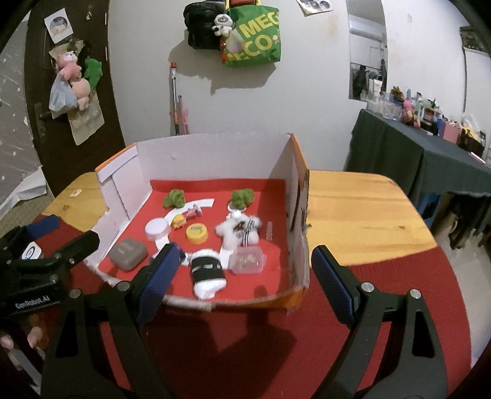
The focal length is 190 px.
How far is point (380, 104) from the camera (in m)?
0.775
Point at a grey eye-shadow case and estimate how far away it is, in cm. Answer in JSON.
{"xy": [128, 253], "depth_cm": 19.6}
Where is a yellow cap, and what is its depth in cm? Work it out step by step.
Pixel: (196, 232)
Edges: (185, 233), (208, 233)
Span in the image = 208 - 185 = 23 px
Real span: about 3.1 cm
Distance from the camera = focal length * real span / span in the image = 190 * 3.1 / 23 = 25.6 cm
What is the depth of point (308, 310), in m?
0.160
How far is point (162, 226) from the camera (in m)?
0.249
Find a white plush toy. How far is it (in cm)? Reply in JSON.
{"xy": [238, 233], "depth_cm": 23.2}
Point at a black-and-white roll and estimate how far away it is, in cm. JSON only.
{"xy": [208, 272], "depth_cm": 17.4}
